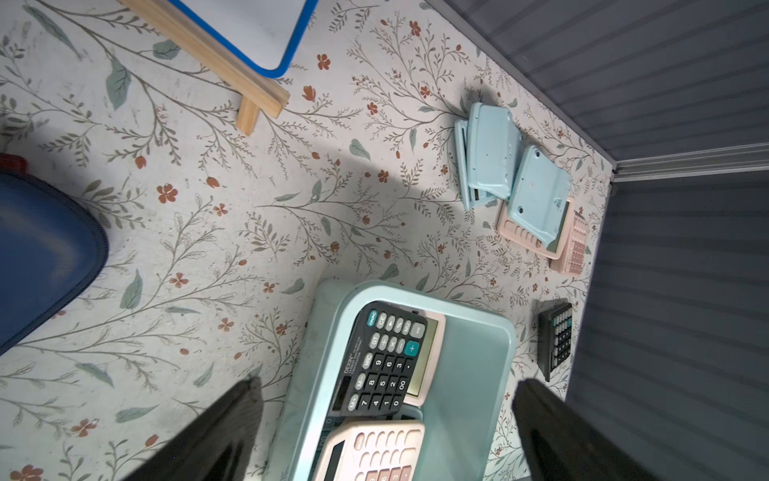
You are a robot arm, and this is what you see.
Quick one: fingertip distance to the black calculator at [383, 358]? [inches] A rough figure will do. Reply in plain English. Answer: The black calculator at [383, 358] lies roughly 9 inches from the fingertips.
